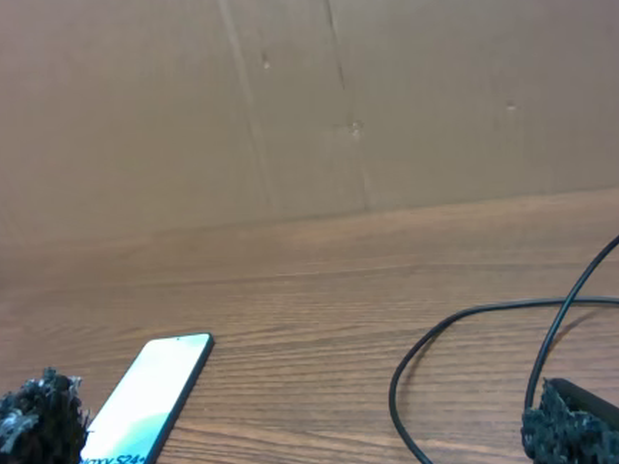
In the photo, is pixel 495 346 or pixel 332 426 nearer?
pixel 332 426

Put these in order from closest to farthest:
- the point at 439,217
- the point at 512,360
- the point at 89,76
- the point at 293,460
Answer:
the point at 293,460
the point at 512,360
the point at 439,217
the point at 89,76

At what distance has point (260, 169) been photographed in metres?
0.688

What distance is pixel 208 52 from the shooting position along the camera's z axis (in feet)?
2.086

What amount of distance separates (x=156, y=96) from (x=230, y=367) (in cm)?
44.9

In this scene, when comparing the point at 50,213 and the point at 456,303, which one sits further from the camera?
the point at 50,213

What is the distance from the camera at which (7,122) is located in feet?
2.634

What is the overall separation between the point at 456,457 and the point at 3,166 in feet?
2.973

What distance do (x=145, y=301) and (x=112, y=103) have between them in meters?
0.332

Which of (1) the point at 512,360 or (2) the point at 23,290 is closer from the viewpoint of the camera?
(1) the point at 512,360

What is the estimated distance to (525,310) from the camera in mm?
391

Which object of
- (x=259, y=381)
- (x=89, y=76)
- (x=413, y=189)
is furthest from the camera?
(x=89, y=76)

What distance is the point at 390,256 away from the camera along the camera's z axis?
1.749ft

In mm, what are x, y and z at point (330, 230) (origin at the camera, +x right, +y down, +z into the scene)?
(30, -2, 641)

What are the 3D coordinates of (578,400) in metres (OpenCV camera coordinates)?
(0.048, 0.030, 0.081)

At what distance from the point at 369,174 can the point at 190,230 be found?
32.4 cm

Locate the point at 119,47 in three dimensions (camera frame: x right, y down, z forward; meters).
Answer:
(-0.277, -0.269, 0.675)

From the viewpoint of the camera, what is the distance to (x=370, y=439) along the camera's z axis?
316mm

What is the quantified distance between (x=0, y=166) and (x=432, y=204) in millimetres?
776

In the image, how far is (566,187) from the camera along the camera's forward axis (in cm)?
56.3

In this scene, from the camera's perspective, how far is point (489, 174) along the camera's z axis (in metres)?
0.587

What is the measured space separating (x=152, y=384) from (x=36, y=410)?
365 millimetres

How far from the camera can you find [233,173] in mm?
706
